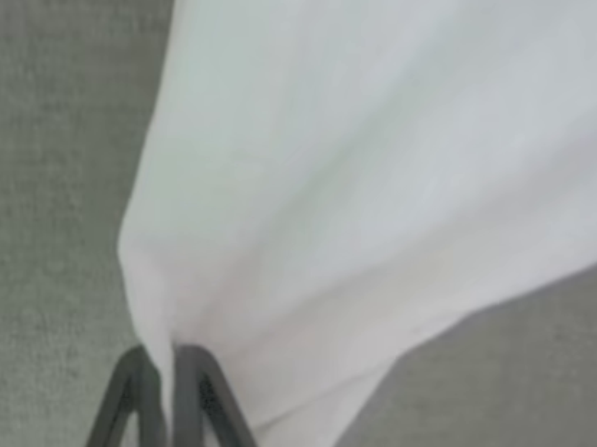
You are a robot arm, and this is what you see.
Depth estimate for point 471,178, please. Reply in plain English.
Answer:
That's 5.6 inches.
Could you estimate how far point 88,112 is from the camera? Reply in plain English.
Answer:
Its depth is about 5.2 inches.
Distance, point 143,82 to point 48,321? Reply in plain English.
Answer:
~2.1 inches
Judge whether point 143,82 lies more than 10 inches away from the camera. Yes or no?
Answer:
no
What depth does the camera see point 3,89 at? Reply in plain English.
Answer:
5.0 inches, roughly.
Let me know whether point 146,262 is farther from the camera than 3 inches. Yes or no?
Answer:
yes
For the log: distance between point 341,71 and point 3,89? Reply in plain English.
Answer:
About 2.4 inches.
